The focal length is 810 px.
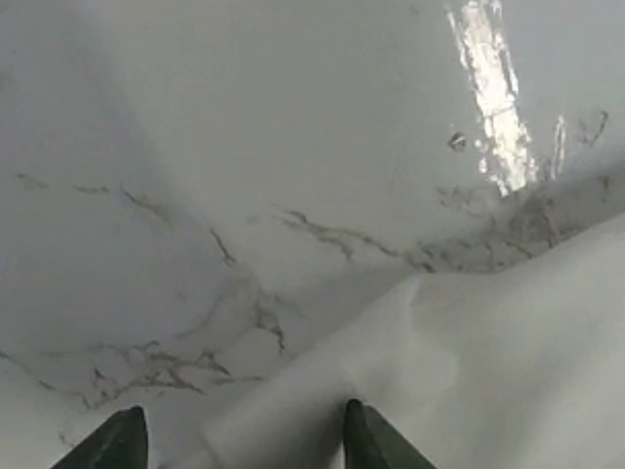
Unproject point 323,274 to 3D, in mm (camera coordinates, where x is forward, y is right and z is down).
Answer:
(152, 2, 8)

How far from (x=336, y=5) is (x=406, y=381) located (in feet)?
0.243

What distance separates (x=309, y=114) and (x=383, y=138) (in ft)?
0.046

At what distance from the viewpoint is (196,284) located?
147mm

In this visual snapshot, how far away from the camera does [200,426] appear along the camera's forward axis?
15.8 cm

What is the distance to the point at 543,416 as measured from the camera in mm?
174

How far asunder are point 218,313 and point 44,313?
0.105 ft

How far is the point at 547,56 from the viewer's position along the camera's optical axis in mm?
146

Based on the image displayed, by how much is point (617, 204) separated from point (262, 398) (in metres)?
0.078

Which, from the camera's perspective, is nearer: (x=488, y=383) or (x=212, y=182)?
(x=212, y=182)

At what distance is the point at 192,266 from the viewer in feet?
0.479

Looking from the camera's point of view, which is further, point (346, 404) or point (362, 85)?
point (346, 404)

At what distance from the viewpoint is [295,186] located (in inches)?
5.70

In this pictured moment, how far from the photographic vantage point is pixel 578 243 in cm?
16.0

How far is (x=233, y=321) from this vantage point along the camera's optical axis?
15.1 cm

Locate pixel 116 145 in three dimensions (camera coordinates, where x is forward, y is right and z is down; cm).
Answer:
(13.6, -3.3, -1.5)

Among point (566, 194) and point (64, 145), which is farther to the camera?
point (566, 194)

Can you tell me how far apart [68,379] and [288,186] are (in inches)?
2.18

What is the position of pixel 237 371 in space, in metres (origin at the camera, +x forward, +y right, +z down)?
(0.155, -0.015, 0.027)

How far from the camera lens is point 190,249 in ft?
0.475

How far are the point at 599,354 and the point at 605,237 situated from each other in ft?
0.086
